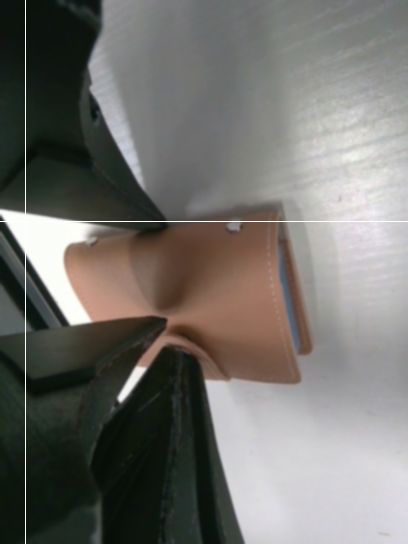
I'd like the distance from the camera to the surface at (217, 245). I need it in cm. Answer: Looks like 12.8 centimetres.
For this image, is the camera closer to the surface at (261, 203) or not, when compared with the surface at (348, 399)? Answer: Yes.
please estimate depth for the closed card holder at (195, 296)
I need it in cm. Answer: It's about 13.9 centimetres away.
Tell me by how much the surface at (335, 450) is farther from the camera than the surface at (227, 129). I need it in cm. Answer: About 7.0 centimetres.
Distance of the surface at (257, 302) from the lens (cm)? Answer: I'd say 12.9 centimetres.
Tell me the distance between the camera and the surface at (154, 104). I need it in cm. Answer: The depth is 12.4 centimetres.
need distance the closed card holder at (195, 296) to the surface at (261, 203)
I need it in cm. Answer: It comes to 4.5 centimetres.
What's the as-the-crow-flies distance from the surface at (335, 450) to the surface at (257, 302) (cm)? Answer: Best guess: 12.0 centimetres.
